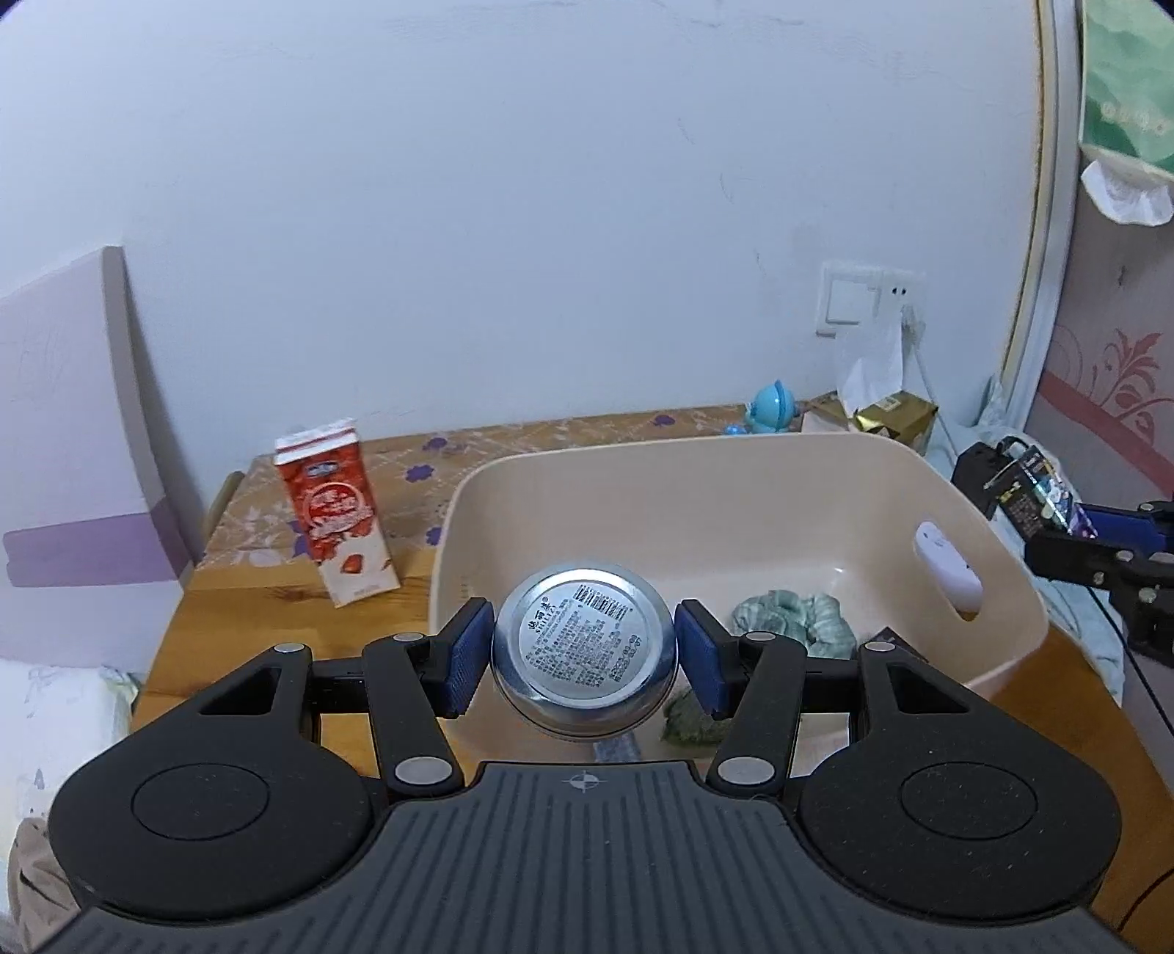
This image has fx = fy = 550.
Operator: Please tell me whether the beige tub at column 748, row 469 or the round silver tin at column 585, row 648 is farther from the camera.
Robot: The beige tub.
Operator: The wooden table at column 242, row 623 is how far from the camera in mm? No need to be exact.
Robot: Approx. 349 mm.
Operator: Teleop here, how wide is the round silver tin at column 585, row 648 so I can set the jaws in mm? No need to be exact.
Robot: Approx. 44 mm.
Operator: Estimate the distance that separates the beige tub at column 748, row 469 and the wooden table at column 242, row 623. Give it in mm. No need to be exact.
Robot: Approx. 384 mm.
